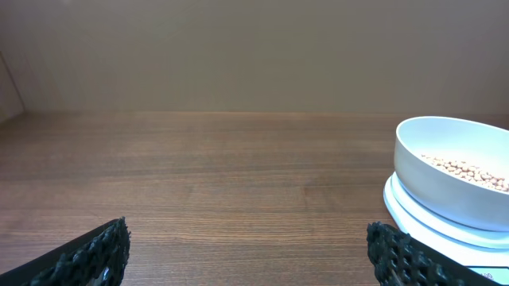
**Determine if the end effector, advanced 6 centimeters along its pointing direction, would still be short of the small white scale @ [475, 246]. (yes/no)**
Yes

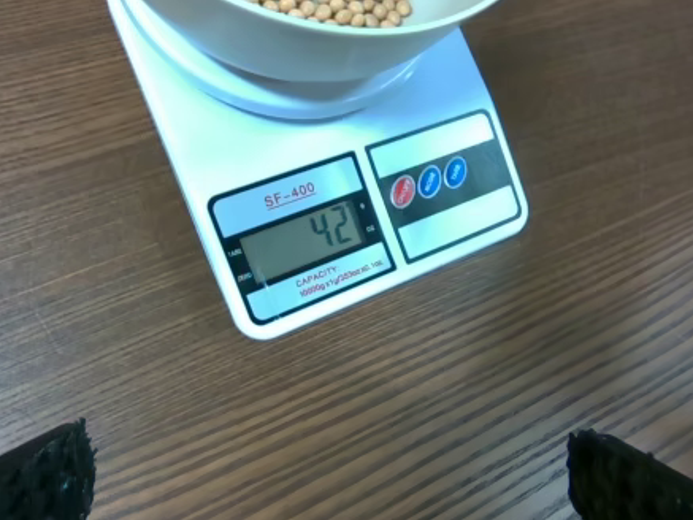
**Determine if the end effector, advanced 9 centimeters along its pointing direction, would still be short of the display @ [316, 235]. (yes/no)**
Yes

